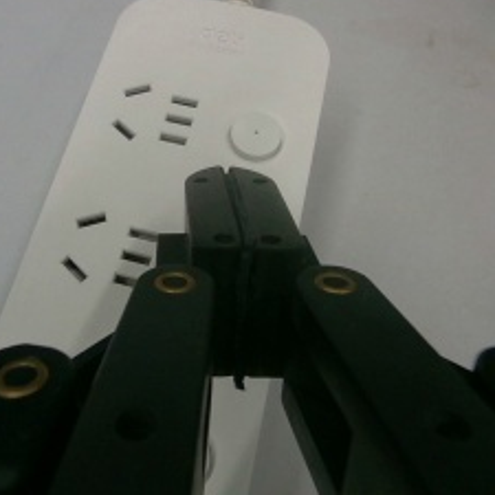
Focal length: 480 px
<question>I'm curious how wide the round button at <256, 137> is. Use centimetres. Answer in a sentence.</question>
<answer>Measured across, the round button at <256, 137> comes to 1.5 cm.</answer>
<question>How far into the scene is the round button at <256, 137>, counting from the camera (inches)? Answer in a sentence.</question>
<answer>The distance from the camera to the round button at <256, 137> is 5.3 in.</answer>
